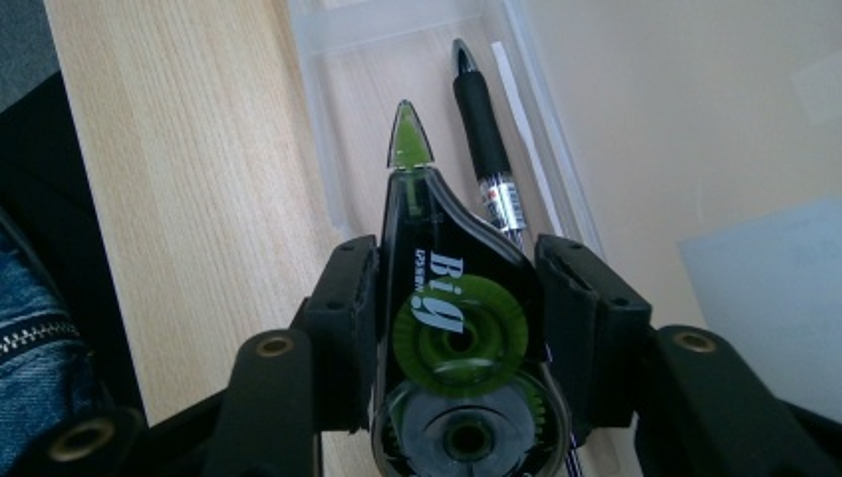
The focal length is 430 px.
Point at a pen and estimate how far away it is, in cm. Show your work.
Location: (493, 167)
Endpoints: (470, 148), (500, 140)
Apparent size = √((500 - 470)² + (148 - 140)²) = 31 px
Real size ≈ 1.1 cm
Distance from the camera = focal length × real size / apparent size = 430 × 1.1 / 31 = 15.3 cm
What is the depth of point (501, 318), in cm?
8.7
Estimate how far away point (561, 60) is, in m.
0.16
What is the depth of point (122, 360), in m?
0.18
